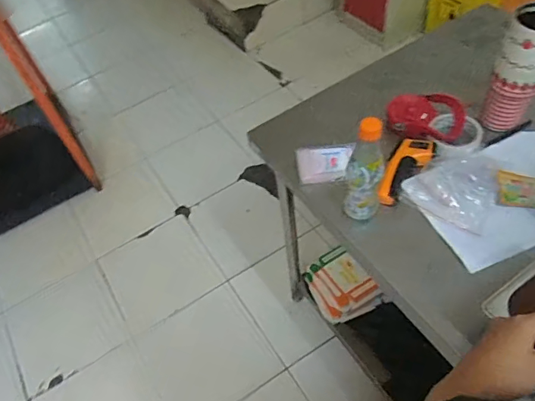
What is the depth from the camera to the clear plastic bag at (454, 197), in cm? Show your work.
Opposite edges: (401, 192), (496, 192)
True size across the line of sight ≈ 17.2 cm
Size in pixels = 496 - 401 = 95 px
Focal length ≈ 450 px
Distance from the camera = focal length × true size / size in pixels = 450 × 17.2 / 95 = 81.5 cm
